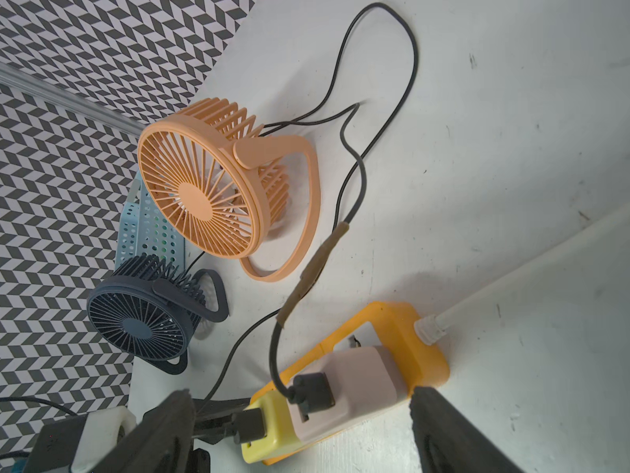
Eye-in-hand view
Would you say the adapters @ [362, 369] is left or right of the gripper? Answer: Right.
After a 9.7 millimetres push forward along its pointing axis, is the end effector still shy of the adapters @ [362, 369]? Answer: Yes.
